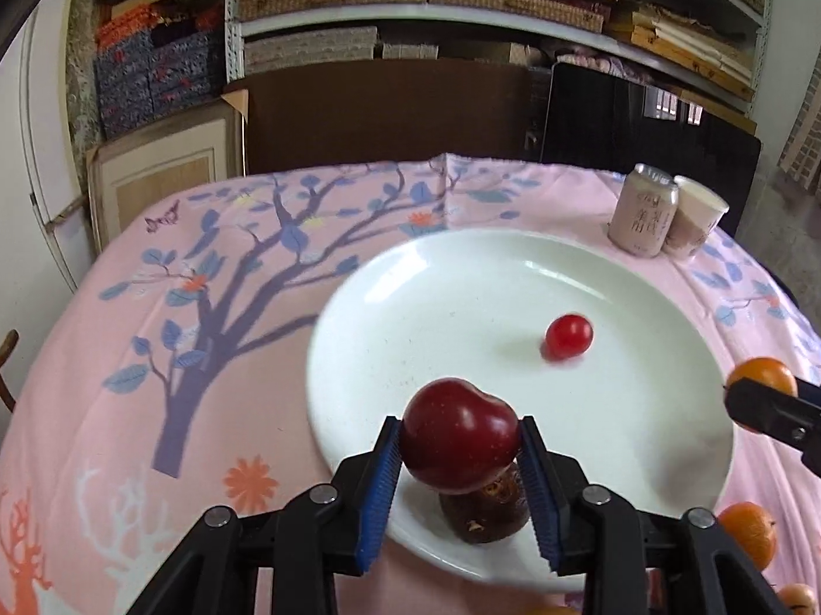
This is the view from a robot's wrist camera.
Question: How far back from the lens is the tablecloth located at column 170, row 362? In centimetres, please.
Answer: 19.6 centimetres

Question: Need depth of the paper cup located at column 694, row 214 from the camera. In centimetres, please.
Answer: 31.3 centimetres

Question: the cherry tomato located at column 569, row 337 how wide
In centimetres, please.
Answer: 3.1 centimetres

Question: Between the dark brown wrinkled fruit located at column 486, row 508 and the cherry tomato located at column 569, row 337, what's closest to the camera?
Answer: the dark brown wrinkled fruit

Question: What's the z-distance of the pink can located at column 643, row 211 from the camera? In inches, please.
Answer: 12.5 inches

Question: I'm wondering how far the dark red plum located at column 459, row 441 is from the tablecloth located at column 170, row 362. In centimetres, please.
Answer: 22.6 centimetres

